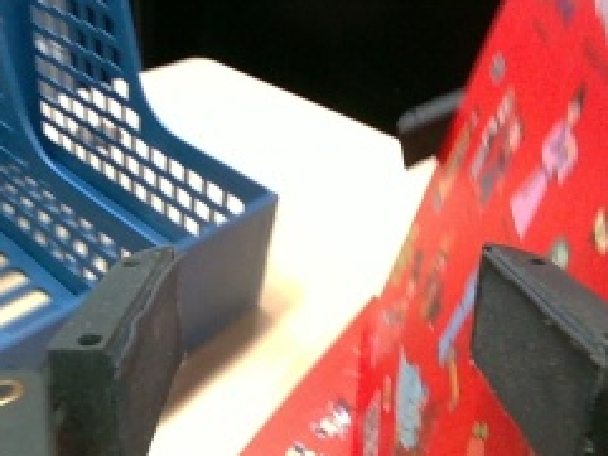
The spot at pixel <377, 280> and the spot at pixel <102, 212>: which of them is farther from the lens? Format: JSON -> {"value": "spot at pixel <377, 280>"}
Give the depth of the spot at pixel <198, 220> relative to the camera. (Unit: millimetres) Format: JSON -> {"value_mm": 375}
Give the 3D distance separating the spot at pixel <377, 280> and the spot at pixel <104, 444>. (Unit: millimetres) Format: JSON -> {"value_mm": 360}
